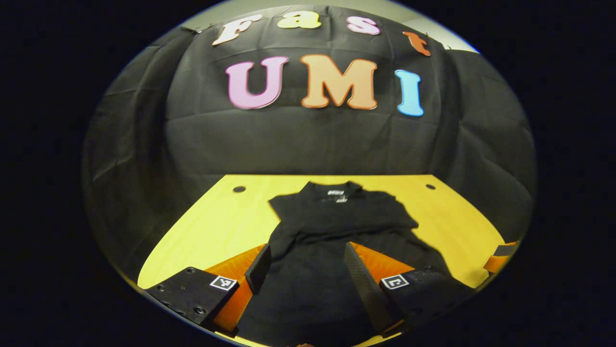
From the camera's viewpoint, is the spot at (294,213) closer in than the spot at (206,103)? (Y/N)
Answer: Y
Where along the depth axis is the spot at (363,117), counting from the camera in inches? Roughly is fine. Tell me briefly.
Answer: 24 in from the camera.
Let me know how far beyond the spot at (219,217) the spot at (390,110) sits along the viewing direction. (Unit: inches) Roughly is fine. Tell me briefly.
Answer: Close to 9 in.
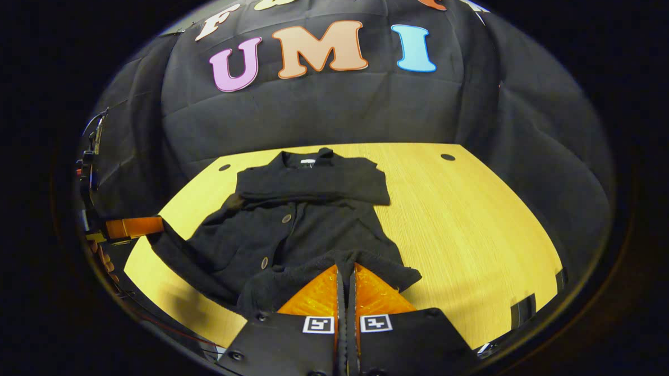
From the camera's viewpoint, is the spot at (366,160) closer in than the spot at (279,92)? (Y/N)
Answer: Y
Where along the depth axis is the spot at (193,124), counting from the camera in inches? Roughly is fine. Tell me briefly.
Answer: 28 in from the camera.
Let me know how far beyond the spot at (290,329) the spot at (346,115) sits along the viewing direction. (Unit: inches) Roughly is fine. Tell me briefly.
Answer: Close to 25 in.
